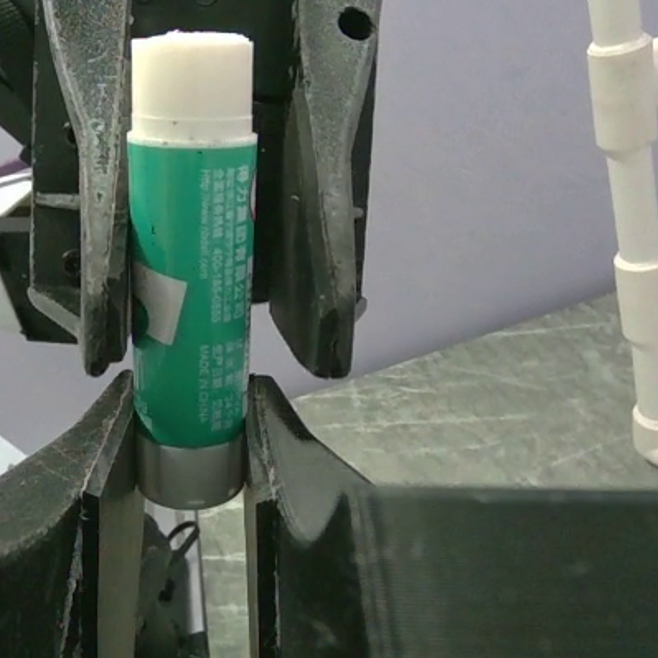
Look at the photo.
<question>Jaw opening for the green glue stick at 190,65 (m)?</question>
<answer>0.02 m.</answer>
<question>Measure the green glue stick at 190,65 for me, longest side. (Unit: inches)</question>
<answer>3 in.</answer>
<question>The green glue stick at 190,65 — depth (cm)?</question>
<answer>10 cm.</answer>
